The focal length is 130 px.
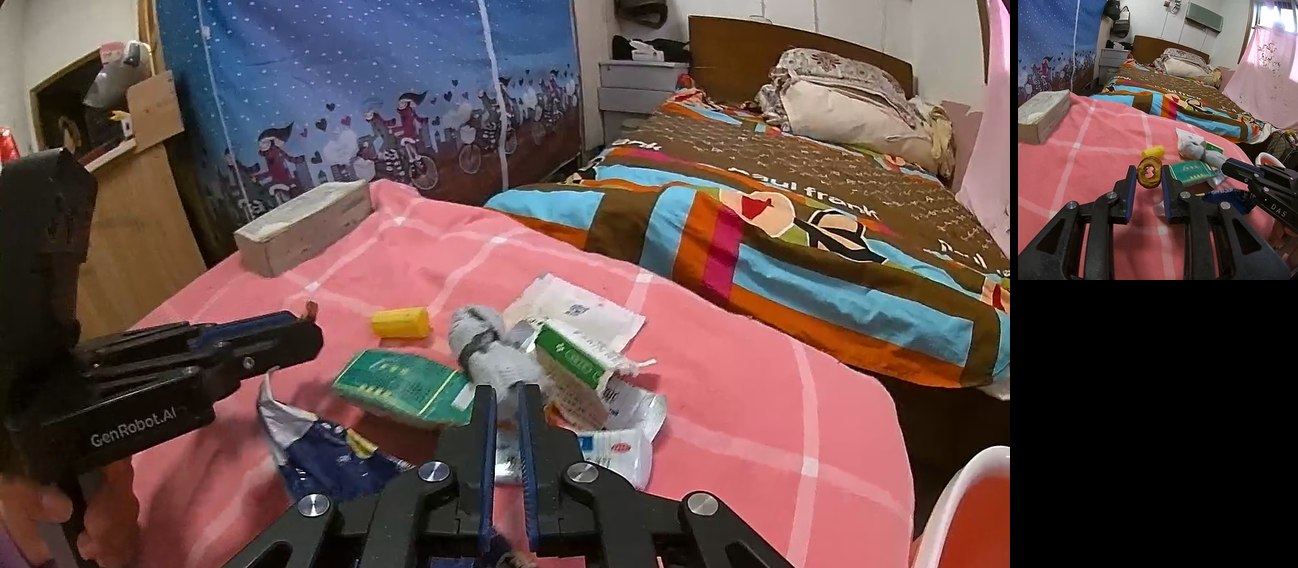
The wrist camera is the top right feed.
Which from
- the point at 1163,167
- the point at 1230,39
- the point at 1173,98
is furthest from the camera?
the point at 1230,39

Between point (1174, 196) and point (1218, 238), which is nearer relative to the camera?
point (1218, 238)

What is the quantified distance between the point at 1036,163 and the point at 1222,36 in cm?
277.0

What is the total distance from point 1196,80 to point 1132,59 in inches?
39.37

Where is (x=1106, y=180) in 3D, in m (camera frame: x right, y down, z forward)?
(-0.056, 0.044, 0.131)

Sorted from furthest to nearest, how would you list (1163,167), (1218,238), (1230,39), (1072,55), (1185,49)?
(1185,49) → (1230,39) → (1072,55) → (1163,167) → (1218,238)

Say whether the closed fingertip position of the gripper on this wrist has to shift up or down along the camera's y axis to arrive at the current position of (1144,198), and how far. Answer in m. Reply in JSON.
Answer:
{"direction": "down", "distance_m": 0.029}

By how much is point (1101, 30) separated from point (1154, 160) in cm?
198.0

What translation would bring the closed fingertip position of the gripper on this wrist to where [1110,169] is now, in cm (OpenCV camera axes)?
(-4.4, 0.3, 1.3)

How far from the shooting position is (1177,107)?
0.56 meters

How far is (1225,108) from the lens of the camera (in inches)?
40.03

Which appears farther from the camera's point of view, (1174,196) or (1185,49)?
(1185,49)

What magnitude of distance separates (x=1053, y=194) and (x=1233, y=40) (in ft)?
8.02

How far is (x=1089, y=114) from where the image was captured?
8.22 inches

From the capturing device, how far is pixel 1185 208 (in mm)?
70

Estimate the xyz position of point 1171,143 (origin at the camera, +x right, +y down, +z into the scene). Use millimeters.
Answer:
(22, 5, 211)

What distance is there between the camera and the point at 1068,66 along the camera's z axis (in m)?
0.70

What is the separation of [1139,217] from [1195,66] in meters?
2.05

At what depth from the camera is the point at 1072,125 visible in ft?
0.59

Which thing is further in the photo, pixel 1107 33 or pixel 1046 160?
pixel 1107 33

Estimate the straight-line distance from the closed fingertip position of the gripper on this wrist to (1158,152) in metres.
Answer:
0.04

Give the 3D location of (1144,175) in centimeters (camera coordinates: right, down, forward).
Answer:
(-1.1, 3.2, 11.6)

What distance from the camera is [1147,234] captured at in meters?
0.10

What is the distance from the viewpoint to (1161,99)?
20.46 inches

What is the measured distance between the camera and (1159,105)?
0.51 m

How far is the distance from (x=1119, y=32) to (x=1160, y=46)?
2.493ft

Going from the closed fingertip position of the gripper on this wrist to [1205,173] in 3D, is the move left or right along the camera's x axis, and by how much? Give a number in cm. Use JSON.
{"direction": "right", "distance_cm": 6.7}
